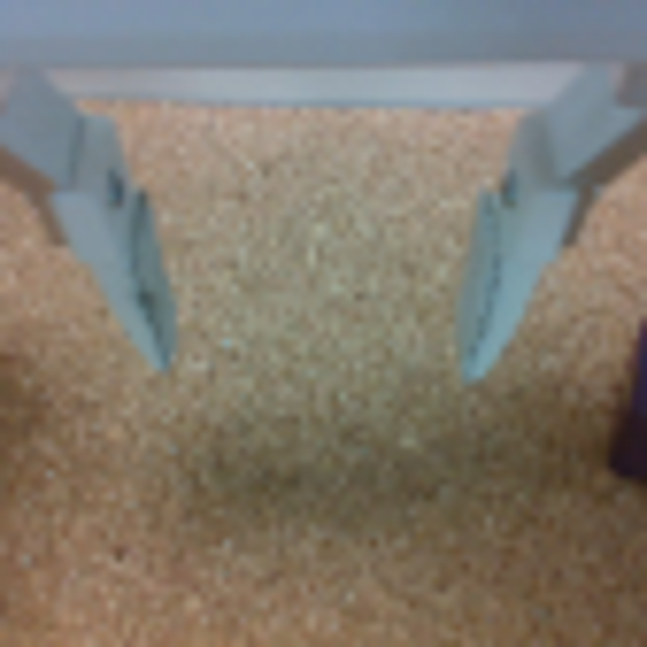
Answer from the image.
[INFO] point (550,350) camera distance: 25.7 cm.
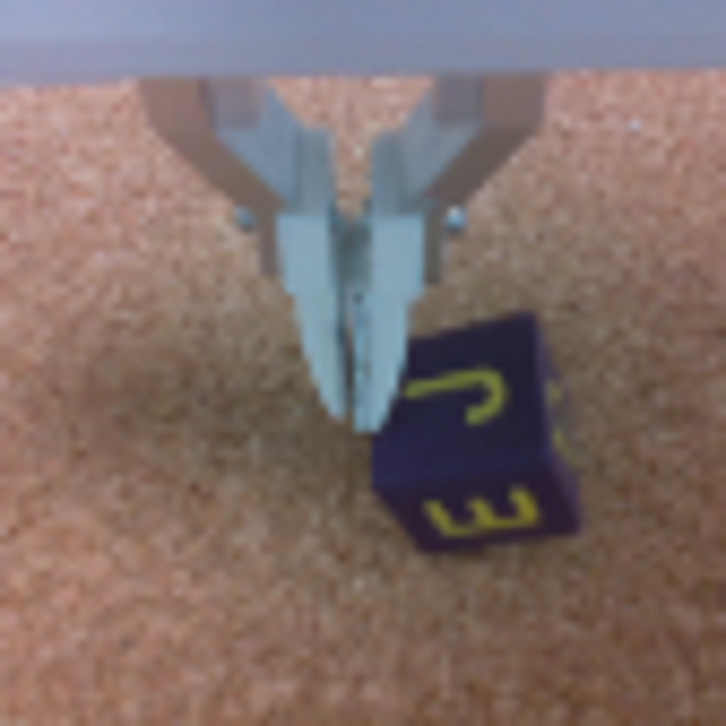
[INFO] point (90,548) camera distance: 19.2 cm.
